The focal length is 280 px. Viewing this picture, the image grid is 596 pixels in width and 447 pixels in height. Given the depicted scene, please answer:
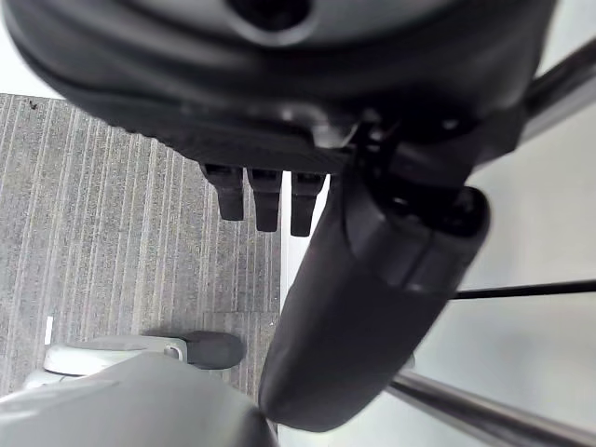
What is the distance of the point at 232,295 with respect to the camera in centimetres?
61.4

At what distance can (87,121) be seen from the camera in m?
0.612

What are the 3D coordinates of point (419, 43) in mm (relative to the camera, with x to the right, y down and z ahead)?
(16, -28, 42)

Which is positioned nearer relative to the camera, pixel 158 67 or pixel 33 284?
pixel 158 67

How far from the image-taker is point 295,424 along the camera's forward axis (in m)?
0.079

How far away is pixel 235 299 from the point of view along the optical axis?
0.615 meters

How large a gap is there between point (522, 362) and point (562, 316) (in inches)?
0.89

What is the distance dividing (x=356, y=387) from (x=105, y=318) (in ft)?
2.107

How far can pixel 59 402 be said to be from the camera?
0.159 m

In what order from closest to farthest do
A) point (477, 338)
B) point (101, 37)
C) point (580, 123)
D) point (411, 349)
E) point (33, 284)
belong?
1. point (101, 37)
2. point (411, 349)
3. point (580, 123)
4. point (477, 338)
5. point (33, 284)

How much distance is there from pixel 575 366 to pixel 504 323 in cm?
2.4

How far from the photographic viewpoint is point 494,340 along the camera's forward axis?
0.110 metres

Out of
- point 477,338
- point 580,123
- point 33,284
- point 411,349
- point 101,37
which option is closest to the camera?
point 101,37

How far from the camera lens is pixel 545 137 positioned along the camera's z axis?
96 mm

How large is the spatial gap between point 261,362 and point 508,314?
1.905ft

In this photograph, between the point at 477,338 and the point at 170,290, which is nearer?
the point at 477,338

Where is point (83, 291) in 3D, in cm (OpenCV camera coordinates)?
(-43.5, 11.2, 54.8)

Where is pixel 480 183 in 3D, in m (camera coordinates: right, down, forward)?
(0.071, -0.021, 0.118)

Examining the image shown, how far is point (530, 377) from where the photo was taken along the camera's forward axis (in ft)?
0.317

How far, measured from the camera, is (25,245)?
21.35 inches

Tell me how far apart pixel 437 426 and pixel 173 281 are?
1.884 feet

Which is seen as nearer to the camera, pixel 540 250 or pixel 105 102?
pixel 105 102
